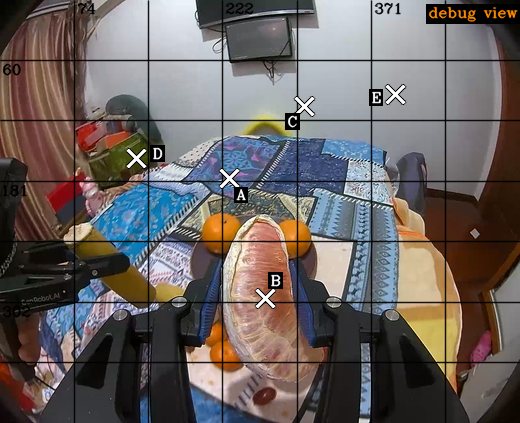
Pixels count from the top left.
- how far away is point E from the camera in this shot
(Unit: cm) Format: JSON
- {"value_cm": 89}
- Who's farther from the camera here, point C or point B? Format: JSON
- {"value": "point C"}
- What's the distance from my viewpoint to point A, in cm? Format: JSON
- {"value_cm": 52}
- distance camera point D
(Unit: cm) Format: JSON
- {"value_cm": 135}
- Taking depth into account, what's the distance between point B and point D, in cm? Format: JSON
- {"value_cm": 165}
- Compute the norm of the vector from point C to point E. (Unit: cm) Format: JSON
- {"value_cm": 65}
